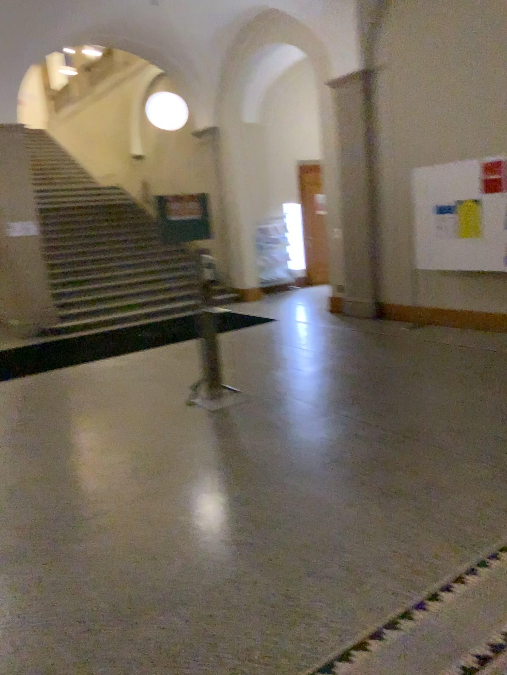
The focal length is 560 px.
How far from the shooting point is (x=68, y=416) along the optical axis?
4.84 meters

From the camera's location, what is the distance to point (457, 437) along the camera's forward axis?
371 centimetres

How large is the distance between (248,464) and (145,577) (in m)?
1.20

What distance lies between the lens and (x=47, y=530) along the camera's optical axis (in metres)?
3.01

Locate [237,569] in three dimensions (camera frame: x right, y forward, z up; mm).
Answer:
(-66, 2508, -1075)

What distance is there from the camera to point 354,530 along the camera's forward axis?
274 cm

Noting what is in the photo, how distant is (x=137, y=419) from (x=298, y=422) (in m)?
1.35

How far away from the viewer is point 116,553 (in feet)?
8.91

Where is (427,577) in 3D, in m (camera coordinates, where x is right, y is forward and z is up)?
(0.74, 2.35, -1.04)

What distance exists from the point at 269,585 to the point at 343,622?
368 mm

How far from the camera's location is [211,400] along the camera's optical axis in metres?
4.85

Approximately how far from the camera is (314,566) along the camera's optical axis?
2.48 meters

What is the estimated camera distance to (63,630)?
2219 millimetres

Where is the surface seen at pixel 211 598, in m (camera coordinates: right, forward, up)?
(-0.17, 2.33, -1.12)

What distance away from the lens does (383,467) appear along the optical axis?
11.1 feet

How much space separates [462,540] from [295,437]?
1.52 m

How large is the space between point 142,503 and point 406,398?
233 cm
